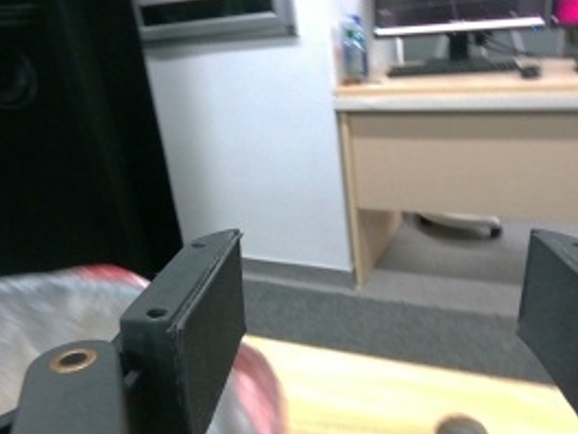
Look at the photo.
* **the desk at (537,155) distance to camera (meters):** 1.29
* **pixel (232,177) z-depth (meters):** 1.81
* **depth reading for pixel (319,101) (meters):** 1.53
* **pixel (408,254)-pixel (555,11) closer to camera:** pixel (555,11)
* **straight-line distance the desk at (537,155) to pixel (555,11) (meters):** 0.52
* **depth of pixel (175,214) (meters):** 1.74
